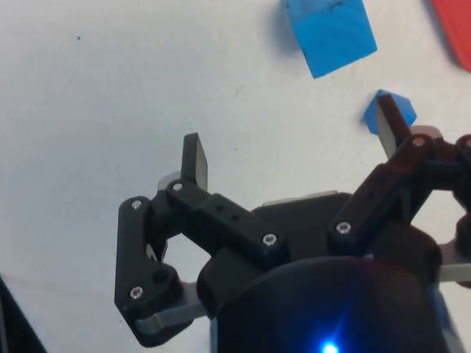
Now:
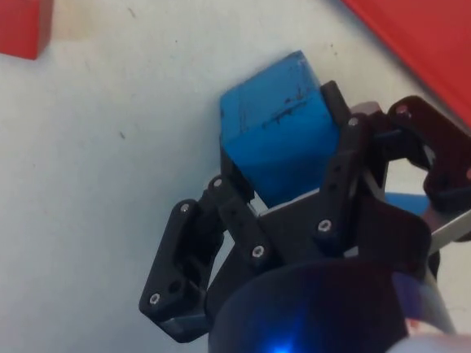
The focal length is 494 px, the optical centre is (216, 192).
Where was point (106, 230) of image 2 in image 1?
[171, 74]
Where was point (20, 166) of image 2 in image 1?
[127, 3]
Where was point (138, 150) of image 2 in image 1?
[219, 12]
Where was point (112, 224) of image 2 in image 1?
[177, 70]
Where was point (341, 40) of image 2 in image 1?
out of view
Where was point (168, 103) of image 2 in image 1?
out of view
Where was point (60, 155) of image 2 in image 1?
[161, 2]
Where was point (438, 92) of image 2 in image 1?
[442, 19]
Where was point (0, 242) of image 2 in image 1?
[86, 65]
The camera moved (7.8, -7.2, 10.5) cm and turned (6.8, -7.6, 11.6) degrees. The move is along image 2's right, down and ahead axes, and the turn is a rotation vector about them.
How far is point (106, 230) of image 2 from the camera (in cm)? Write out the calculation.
Match in image 1: (171, 74)
Lens distortion: small
Without the rotation = (171, 74) rotated by (-6.8, 7.6, -11.6) degrees = (220, 139)
Disparity in x = 220 - 106 = 114 px
Pixels from centre = 220 - 216 = 4 px
Depth = (focal length × move right - pixels from centre × move ahead) / disparity = (494 × 7.8 - 4 × 10.5) / 114 = (3853.2 - 42) / 114 = 3811.2 / 114 = 33.4 cm
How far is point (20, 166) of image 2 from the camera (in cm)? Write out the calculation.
Match in image 1: (127, 3)
Lens distortion: small
Without the rotation = (127, 3) rotated by (-6.8, 7.6, -11.6) degrees = (167, 84)
Disparity in x = 167 - 20 = 147 px
Pixels from centre = 167 - 216 = -49 px
Depth = (focal length × move right - pixels from centre × move ahead) / disparity = (494 × 7.8 - (-49) × 10.5) / 147 = (3853.2 - (-514.5)) / 147 = 4367.7 / 147 = 29.7 cm
